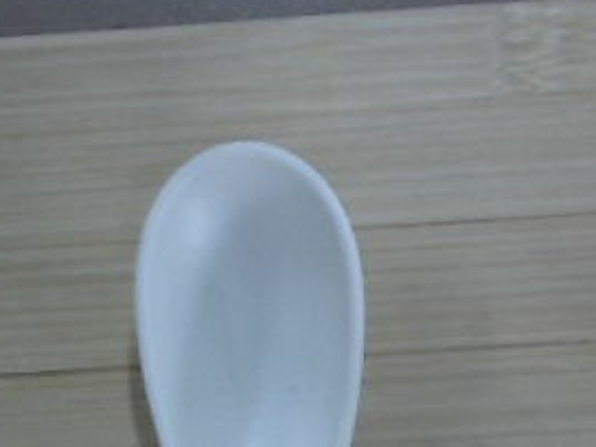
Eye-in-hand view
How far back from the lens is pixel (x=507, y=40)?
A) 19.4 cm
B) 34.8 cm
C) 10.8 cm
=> A)
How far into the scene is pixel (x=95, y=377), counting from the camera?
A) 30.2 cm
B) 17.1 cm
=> B)
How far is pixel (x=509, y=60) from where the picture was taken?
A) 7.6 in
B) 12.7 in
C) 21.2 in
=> A)
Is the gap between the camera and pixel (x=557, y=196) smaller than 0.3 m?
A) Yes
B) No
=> A)
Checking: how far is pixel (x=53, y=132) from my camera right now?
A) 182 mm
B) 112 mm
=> A)
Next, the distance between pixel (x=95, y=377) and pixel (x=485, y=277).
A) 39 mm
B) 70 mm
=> B)
